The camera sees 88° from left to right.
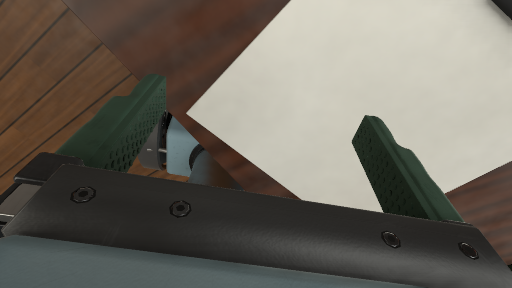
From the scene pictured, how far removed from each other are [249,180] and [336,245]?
0.272m

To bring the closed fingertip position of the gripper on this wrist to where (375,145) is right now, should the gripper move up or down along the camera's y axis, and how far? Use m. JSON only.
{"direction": "down", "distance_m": 0.019}

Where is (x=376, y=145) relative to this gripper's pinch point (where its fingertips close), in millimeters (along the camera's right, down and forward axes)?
(55, 19, -19)

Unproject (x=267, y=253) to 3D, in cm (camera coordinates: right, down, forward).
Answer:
(0.2, 2.3, 5.5)

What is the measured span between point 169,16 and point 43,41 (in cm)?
108.5

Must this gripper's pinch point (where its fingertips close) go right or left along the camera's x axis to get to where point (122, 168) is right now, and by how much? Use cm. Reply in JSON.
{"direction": "left", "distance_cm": 5.6}

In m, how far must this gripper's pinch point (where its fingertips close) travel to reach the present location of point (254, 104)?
0.116

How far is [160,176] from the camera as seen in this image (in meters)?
1.380

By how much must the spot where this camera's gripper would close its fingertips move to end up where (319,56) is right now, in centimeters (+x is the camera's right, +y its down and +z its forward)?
(5.1, -5.9, 8.4)

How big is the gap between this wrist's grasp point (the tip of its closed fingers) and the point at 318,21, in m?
0.116

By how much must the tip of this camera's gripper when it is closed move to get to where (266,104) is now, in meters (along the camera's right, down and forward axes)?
(0.005, -0.021, 0.113)

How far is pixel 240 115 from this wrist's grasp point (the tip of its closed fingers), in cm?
12.4

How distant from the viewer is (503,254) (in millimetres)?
411

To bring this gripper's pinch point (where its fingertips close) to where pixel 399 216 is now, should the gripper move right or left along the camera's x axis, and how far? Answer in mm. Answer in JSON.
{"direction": "right", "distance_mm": 33}

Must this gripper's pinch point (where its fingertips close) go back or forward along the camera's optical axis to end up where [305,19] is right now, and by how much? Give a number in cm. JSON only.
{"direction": "forward", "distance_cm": 6.7}

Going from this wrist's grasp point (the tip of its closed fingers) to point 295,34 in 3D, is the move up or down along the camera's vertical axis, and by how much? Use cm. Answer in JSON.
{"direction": "up", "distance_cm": 7.4}

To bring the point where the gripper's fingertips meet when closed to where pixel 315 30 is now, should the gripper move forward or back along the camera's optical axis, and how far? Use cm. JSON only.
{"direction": "forward", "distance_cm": 7.1}

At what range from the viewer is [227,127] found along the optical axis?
0.924ft

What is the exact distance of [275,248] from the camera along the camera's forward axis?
0.056 metres

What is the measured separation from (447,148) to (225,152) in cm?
24.6
